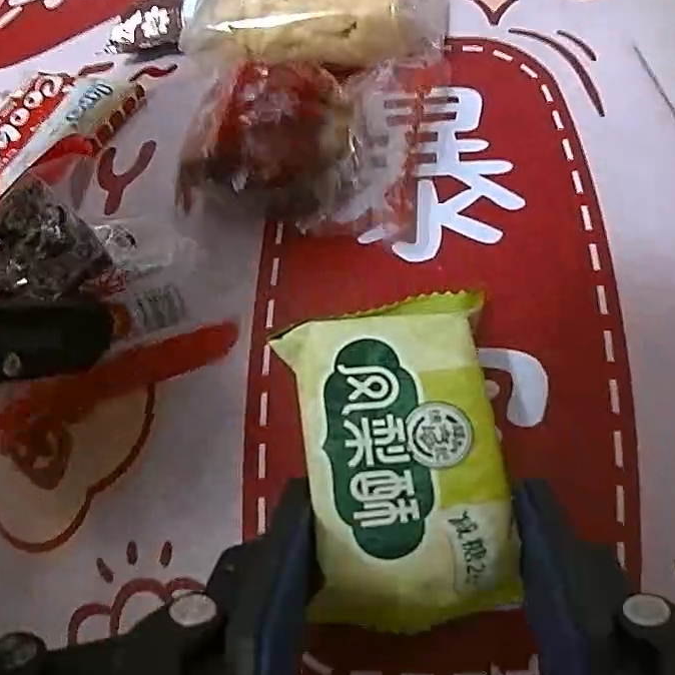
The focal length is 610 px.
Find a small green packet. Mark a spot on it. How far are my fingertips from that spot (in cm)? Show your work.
Where the fingertips would meet: pixel (421, 502), depth ≈ 12.9 cm
Small green packet: pixel (417, 546), depth ≈ 11.3 cm
Ahead = object depth − fingertip depth = 11.3 − 12.9 = -1.6 cm
Right of the fingertips ≈ -0.1 cm
Down from the fingertips ≈ 0.4 cm
Straight-line distance = √(ahead² + right² + down²) = √((-1.6)² + (-0.1)² + 0.4²) = 1.7 cm
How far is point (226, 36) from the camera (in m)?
0.184
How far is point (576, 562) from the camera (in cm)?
9.2
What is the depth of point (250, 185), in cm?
15.9
